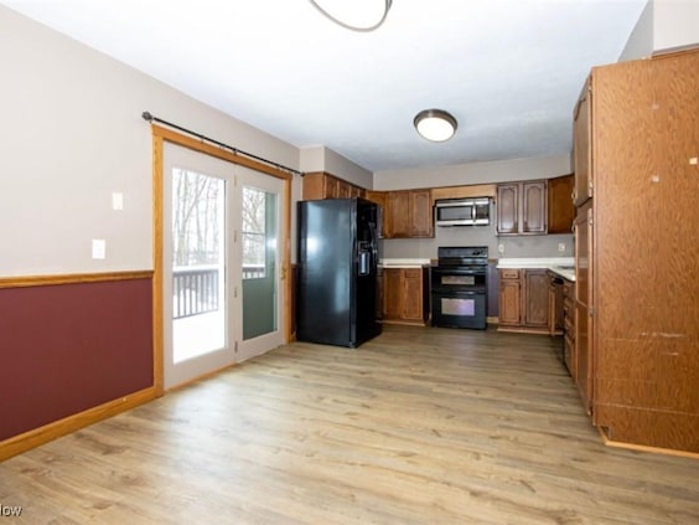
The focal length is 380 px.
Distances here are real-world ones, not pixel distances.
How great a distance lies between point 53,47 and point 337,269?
3.10 metres

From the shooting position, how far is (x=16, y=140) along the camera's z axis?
2125mm

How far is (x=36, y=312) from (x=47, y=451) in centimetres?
78

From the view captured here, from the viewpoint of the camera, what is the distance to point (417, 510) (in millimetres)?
1612

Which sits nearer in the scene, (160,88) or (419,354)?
(160,88)

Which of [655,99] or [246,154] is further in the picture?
[246,154]

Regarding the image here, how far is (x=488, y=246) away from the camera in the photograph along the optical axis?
6.00 metres

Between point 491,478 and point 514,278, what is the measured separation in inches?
159

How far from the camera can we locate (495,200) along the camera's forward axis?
575 cm

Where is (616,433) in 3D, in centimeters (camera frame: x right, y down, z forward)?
(153, 98, 216)

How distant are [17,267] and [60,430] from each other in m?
1.01

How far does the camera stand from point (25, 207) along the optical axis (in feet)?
7.09

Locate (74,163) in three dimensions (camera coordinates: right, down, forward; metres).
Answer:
(-1.76, -0.63, 2.41)

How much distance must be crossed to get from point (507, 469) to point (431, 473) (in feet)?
1.28

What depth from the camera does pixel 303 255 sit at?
15.5 ft

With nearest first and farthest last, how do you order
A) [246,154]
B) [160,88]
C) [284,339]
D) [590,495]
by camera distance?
[590,495]
[160,88]
[246,154]
[284,339]

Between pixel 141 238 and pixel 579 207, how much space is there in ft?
10.6

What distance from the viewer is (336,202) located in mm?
4519

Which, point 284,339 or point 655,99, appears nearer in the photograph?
point 655,99

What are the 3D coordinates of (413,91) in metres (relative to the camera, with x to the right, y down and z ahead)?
(0.55, -1.47, 3.24)

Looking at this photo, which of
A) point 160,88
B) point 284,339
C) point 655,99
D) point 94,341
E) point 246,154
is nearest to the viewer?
point 655,99

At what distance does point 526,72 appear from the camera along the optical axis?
2.92 meters

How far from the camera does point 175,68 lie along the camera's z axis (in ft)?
9.23
